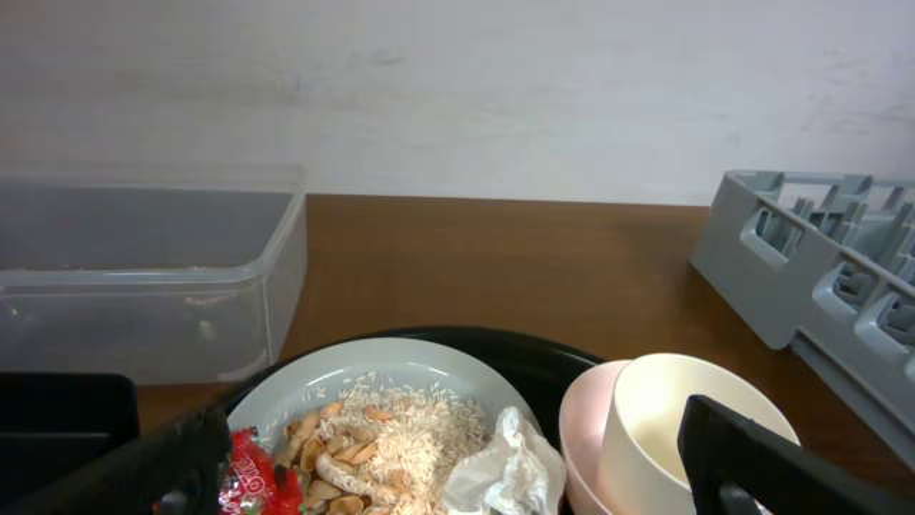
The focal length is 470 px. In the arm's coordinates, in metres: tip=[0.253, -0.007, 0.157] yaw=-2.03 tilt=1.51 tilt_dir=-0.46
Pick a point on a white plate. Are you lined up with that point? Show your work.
White plate: pixel (421, 364)
Spot straight below the gripper: below the image
Gap right in the image ~ -0.017 m
Gap up in the image ~ 0.186 m
Image right, in the arm's axes = (cos(yaw), sin(yaw)) = (cos(-2.03), sin(-2.03)) = (-0.443, -0.896)
Image up, in the arm's axes = (-sin(yaw), cos(yaw)) = (0.896, -0.443)
Move = gap right * image right + gap up * image up = -0.017 * (-0.443, -0.896) + 0.186 * (0.896, -0.443) = (0.174, -0.067) m
New position = tip + move = (0.253, -0.007) + (0.174, -0.067) = (0.427, -0.074) m
Distance to move = sqrt(0.174**2 + (-0.067)**2) = 0.186 m
Lined up (within 0.02 m)? 0.186 >= 0.02, so no
